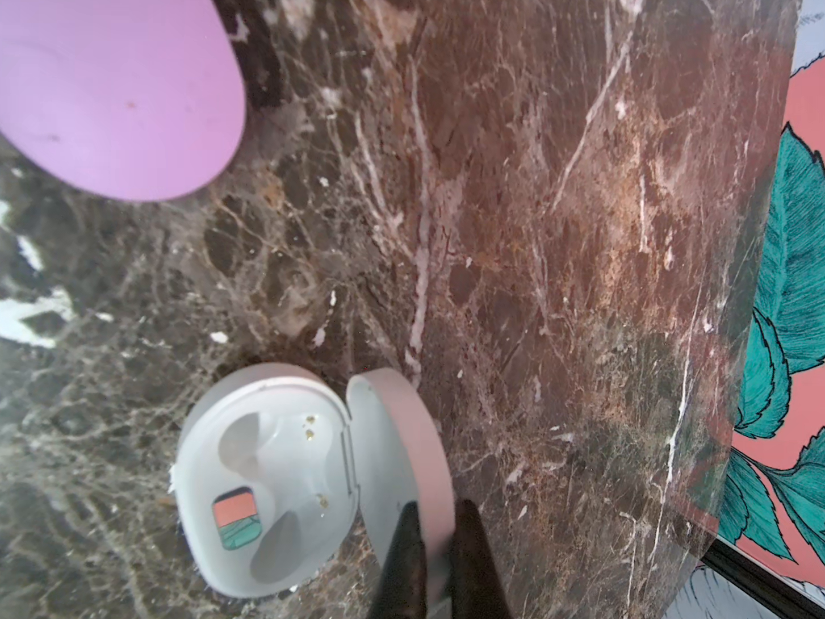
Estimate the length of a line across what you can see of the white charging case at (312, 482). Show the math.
Actual size ≈ 6.2 cm
Endpoints: (172, 477), (451, 487)
Size in pixels = √((451 - 172)² + (487 - 477)²) = 279 px
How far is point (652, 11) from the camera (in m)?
0.183
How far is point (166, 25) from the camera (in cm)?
6.9
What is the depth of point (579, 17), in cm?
15.8
